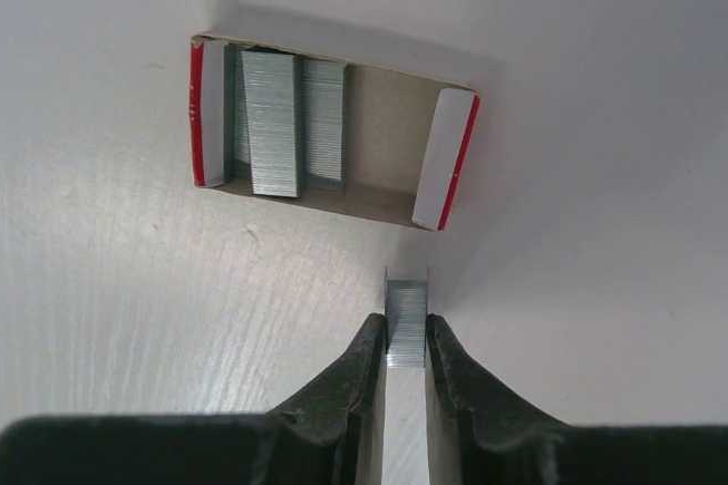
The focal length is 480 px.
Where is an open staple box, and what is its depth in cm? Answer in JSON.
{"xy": [444, 156], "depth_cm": 12.1}
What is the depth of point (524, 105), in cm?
12.4
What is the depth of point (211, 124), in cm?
12.0
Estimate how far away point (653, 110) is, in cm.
12.4
